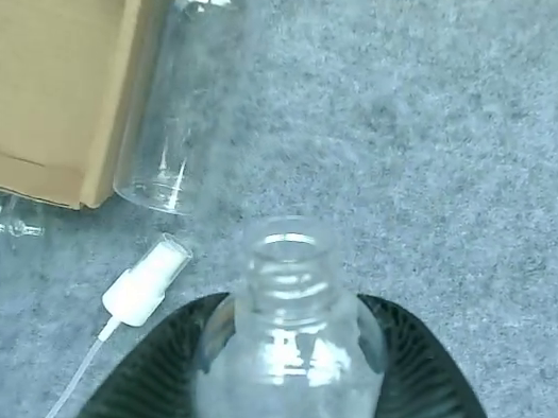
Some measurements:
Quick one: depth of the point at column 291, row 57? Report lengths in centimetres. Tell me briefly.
Close to 21.6 cm.
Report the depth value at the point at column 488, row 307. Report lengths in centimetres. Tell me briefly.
About 24.2 cm.
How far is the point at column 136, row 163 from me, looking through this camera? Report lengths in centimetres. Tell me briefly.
Approximately 22.6 cm.
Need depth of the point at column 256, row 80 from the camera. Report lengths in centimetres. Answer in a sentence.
I'd estimate 21.8 cm.
